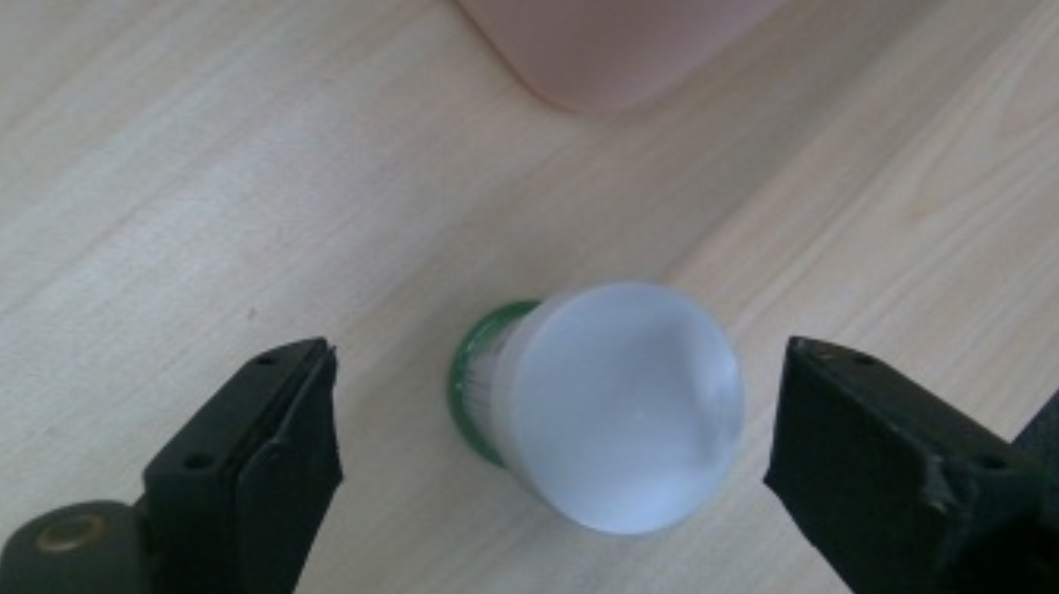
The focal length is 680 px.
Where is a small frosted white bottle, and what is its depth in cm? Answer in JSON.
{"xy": [614, 403], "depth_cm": 10.6}
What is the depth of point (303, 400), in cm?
8.6
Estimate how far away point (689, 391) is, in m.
0.11
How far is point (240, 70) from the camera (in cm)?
14.3
